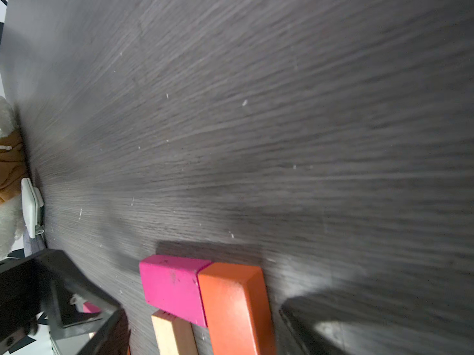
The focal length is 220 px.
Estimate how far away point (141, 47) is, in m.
0.131
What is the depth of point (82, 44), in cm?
18.8
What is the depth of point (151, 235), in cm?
15.9
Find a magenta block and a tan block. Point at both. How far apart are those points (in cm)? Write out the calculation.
Magenta block: pixel (172, 284), depth ≈ 12.4 cm
Tan block: pixel (176, 351), depth ≈ 13.3 cm
Gap across the image ≈ 4.2 cm
Depth gap = 13.3 − 12.4 = 0.9 cm
Straight-line distance = √(gap across the image² + depth gap²) = √(4.2² + 0.9²) = 4.3 cm
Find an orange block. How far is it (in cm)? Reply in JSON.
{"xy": [239, 321], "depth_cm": 9.2}
